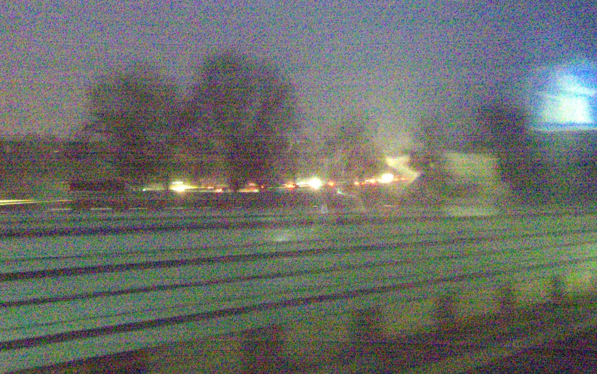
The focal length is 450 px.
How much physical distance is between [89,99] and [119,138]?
341cm

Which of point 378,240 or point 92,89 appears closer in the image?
point 378,240

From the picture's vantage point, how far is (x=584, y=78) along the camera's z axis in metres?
6.20

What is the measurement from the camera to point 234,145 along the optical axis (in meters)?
30.6

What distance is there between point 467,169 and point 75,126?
2686cm

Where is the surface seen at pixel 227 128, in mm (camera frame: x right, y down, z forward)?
(-5559, -4387, 34127)

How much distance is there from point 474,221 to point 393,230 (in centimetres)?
98

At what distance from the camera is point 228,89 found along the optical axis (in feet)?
103

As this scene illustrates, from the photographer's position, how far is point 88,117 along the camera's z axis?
85.8 feet

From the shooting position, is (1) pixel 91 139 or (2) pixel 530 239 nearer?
(2) pixel 530 239

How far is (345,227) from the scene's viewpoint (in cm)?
332

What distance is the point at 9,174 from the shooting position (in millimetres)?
13256

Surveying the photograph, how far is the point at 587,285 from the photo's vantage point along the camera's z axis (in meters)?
6.11

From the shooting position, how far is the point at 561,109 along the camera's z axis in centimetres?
649

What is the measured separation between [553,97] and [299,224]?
5.22 m

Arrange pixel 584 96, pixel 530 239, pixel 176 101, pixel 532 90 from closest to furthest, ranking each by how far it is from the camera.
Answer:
pixel 530 239, pixel 584 96, pixel 532 90, pixel 176 101

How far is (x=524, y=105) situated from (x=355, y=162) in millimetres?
55442

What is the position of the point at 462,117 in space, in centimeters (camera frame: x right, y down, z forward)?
(146, -60, 417)

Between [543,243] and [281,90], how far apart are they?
105ft

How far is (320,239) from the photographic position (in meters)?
3.20

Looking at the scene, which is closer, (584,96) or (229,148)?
(584,96)

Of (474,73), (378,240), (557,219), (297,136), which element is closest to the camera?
(378,240)

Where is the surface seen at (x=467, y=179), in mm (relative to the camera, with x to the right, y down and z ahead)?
(1468, -67, 4089)
